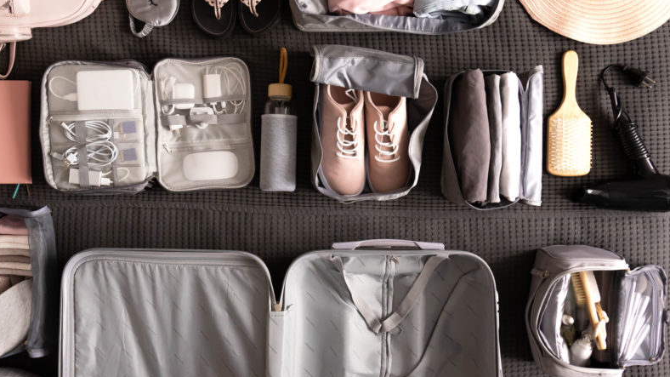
Question: Camera distance of the black hair dryer? Use meters.
Answer: ~1.21 m

Question: Would you say pixel [370, 79] sits under 2 m away from the camera? True or false?
Answer: true

Question: Quick one: depth of pixel [224, 374]? Use meters.
Answer: ~1.20 m

Question: Depth reading at pixel [170, 372]? Use meters.
Answer: ~1.21 m

Question: How much distance separates the camera from pixel [586, 131]? Use meters.
Answer: ~1.21 m

